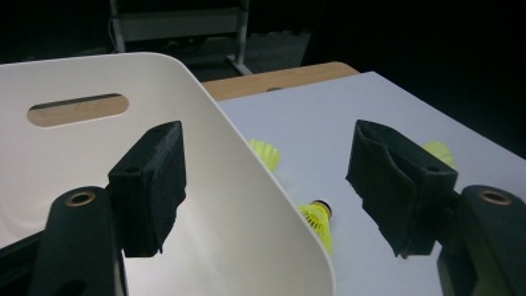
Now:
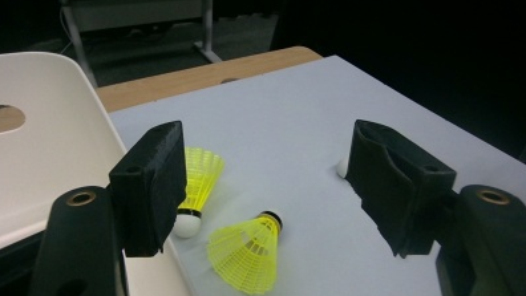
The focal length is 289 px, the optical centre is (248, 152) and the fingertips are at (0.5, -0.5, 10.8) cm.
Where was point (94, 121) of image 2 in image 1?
[195, 110]
